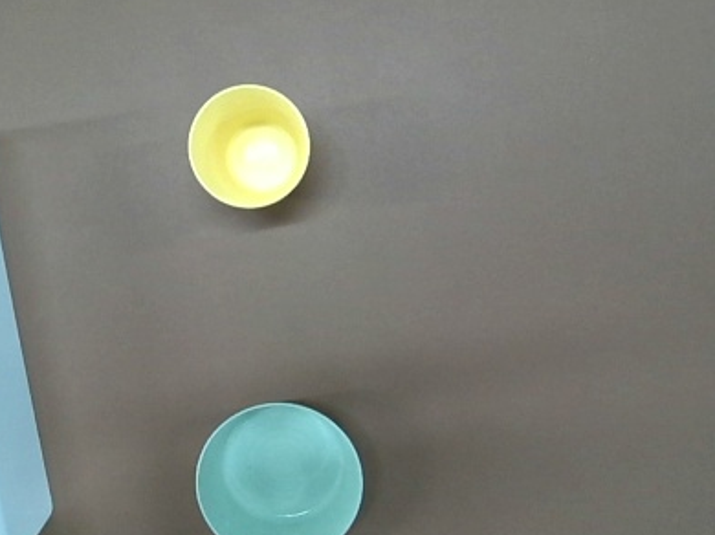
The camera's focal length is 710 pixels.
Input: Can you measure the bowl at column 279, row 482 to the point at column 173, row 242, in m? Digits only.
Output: 0.202
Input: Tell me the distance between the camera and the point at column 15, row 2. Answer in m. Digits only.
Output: 0.507
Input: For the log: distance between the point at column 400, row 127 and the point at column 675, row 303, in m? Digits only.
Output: 0.244
